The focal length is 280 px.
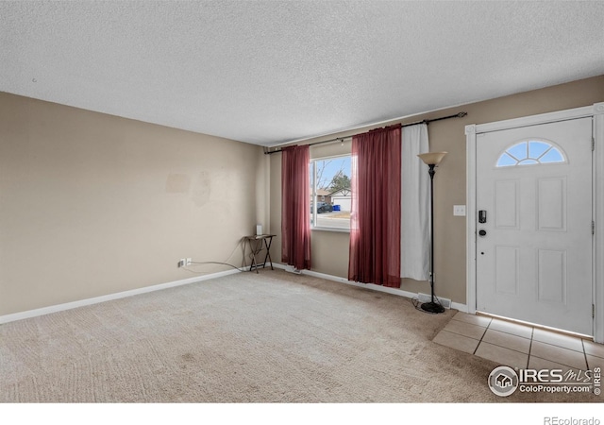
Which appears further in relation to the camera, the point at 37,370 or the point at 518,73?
the point at 518,73

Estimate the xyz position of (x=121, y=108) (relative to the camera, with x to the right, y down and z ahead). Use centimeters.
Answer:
(-225, -130, 343)

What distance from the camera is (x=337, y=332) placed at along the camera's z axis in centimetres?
274

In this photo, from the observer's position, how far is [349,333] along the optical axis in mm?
2719

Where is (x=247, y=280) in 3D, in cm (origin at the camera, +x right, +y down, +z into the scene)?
(-92, 114, 465)

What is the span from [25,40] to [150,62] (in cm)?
81

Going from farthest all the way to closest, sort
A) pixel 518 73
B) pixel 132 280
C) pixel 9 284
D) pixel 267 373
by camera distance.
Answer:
1. pixel 132 280
2. pixel 9 284
3. pixel 518 73
4. pixel 267 373

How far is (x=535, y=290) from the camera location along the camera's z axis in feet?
9.29

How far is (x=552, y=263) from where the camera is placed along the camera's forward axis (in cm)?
275

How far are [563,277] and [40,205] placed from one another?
564cm

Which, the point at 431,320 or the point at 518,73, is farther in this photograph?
the point at 431,320

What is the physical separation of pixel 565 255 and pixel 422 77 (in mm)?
2221

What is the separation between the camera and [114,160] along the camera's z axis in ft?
12.2

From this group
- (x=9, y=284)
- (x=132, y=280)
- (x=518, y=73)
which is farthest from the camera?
(x=132, y=280)

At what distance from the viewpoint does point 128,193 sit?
3850 millimetres

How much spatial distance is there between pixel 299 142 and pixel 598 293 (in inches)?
170

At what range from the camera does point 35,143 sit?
3.13 m

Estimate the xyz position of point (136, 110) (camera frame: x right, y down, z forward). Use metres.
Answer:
(-2.13, -1.30, 3.54)

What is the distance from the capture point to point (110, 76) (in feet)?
8.55

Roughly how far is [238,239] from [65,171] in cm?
271

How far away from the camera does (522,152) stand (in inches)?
115

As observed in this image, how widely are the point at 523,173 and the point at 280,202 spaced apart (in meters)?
3.82

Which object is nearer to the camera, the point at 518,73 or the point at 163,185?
the point at 518,73
